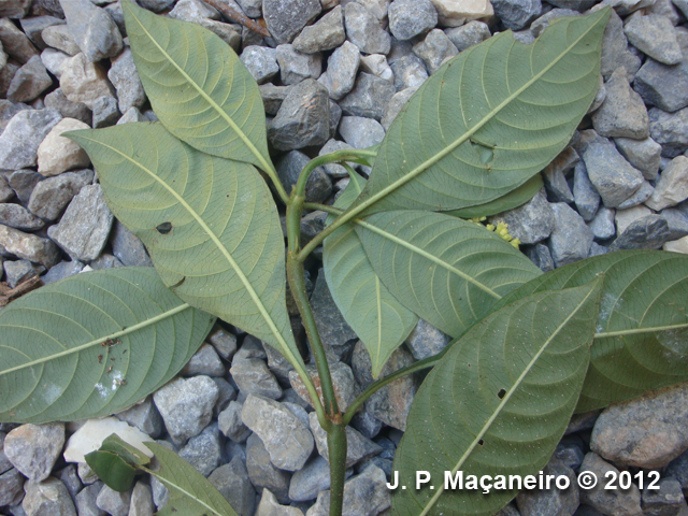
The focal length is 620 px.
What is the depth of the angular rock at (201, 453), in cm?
29.3
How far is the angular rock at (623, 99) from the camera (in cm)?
31.0
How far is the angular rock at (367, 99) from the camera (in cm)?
33.4
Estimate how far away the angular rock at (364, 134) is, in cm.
32.6
